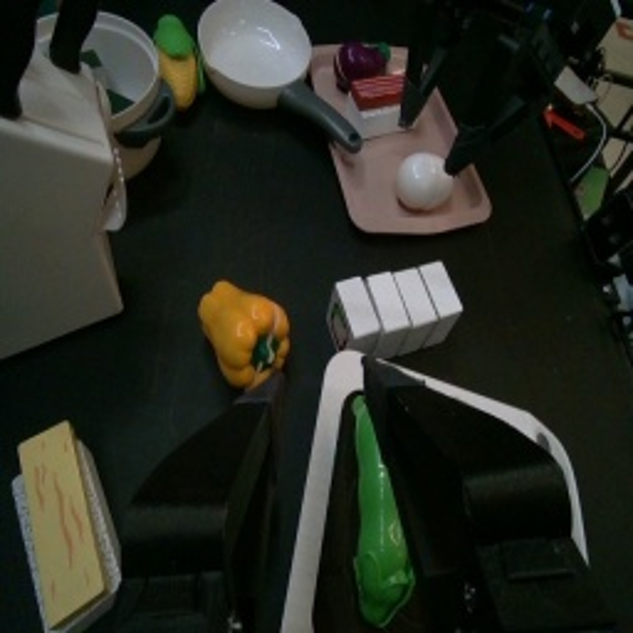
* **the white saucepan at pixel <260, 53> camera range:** 442 millimetres
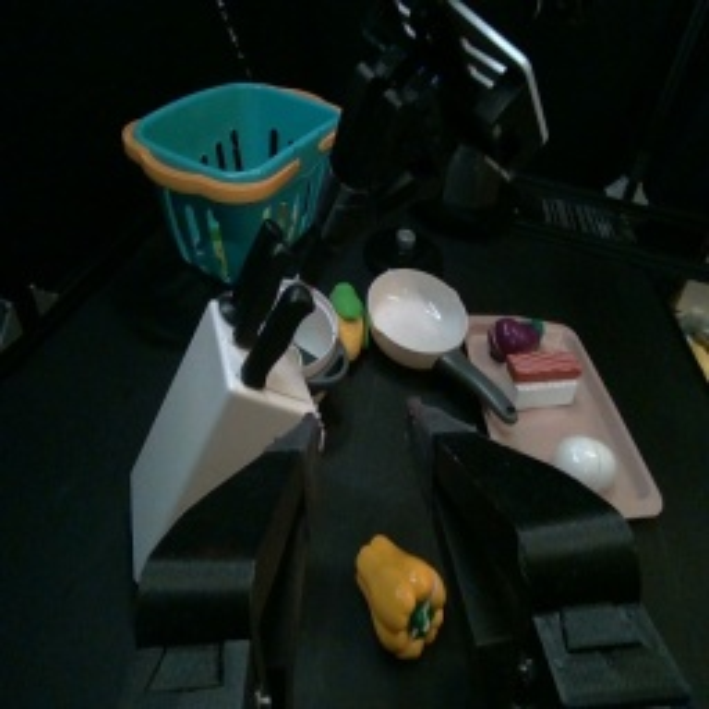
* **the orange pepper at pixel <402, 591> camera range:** 273 millimetres
